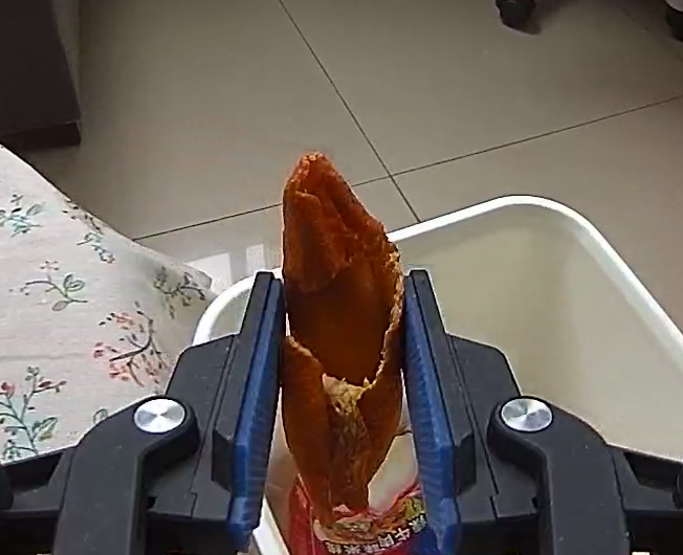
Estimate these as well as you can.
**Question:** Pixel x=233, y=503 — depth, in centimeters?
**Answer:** 7.5 cm

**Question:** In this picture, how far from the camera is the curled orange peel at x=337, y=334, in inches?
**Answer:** 4.5 in

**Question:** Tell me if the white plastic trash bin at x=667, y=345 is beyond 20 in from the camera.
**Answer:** no

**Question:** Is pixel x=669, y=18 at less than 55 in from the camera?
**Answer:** yes

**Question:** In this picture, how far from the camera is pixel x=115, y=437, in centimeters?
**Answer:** 7.8 cm

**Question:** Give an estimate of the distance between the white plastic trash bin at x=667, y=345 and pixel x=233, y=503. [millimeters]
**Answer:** 288 mm

